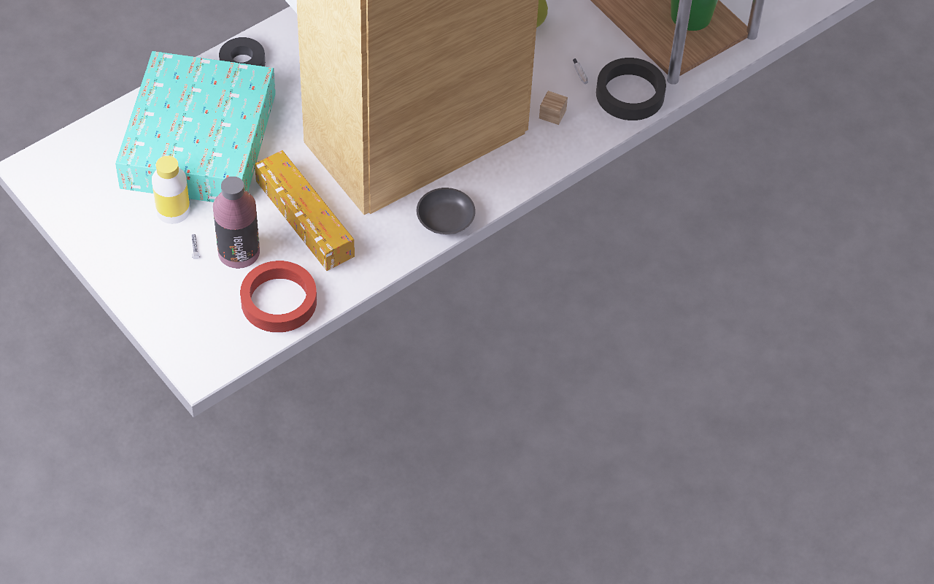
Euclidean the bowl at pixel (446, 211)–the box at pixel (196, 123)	0.37 meters
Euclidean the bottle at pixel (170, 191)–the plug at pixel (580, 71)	0.64 meters
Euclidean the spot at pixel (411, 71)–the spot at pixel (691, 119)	1.45 meters
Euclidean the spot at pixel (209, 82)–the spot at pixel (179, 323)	0.38 meters
